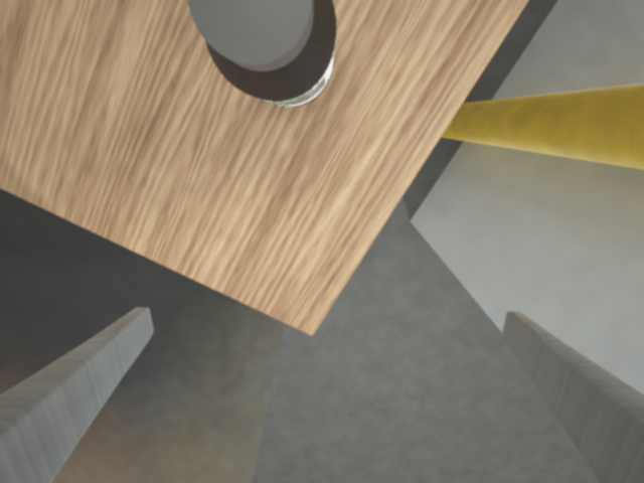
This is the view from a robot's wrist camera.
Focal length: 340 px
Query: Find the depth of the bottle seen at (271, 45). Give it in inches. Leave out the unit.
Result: 3.3
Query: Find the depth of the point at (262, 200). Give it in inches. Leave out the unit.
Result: 8.0
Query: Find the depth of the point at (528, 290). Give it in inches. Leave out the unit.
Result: 20.4
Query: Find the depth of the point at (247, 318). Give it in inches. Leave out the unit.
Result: 15.5
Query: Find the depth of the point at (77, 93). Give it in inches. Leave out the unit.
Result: 7.3
